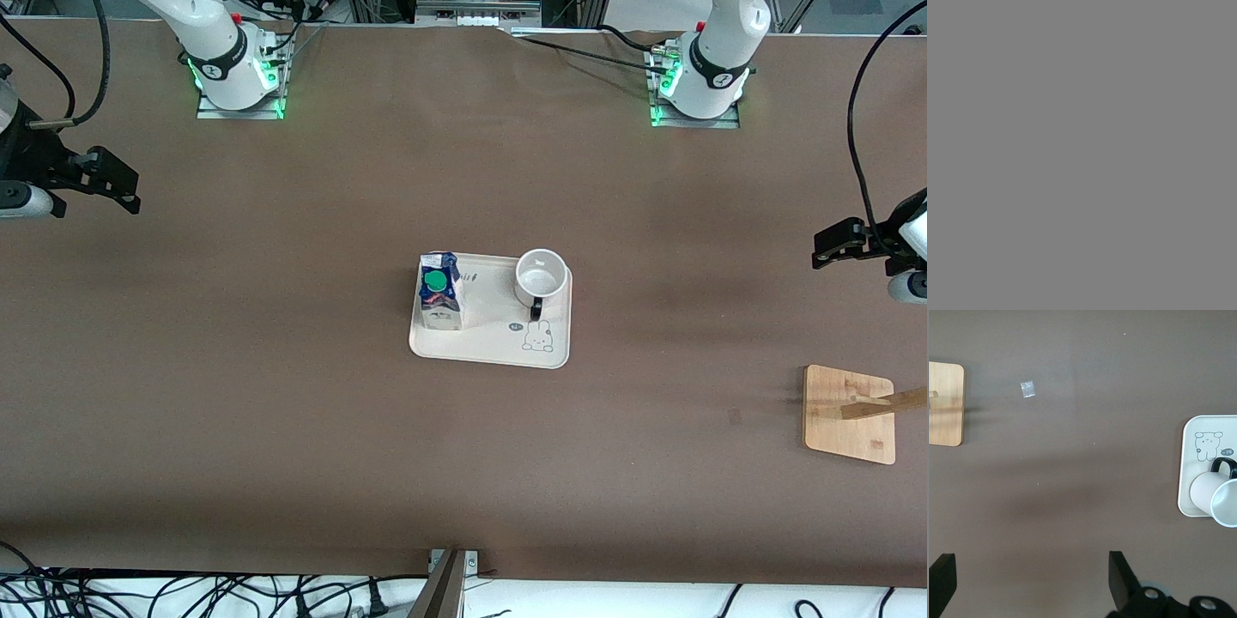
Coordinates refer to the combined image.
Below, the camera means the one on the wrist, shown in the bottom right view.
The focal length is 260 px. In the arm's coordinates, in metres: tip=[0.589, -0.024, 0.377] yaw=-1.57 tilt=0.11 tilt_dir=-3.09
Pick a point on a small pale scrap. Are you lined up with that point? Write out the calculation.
Small pale scrap: pixel (1028, 388)
Going straight down, the gripper lands at: (1044, 454)
Offset right in the picture: about -0.028 m
Offset up in the picture: about 0.133 m
Picture right, in the arm's axes = (cos(yaw), sin(yaw)) = (cos(-1.57), sin(-1.57)) = (0.001, -1.000)
Picture up, in the arm's axes = (-sin(yaw), cos(yaw)) = (1.000, 0.001)
Move = offset right * picture right + offset up * picture up = -0.028 * (0.001, -1.000) + 0.133 * (1.000, 0.001) = (0.133, 0.028) m
Target = tip + move = (0.589, -0.024) + (0.133, 0.028) = (0.722, 0.004) m
Length of the move = sqrt(0.133^2 + 0.028^2) = 0.136 m
Lined up (within 0.02 m)? 0.136 >= 0.02, so no
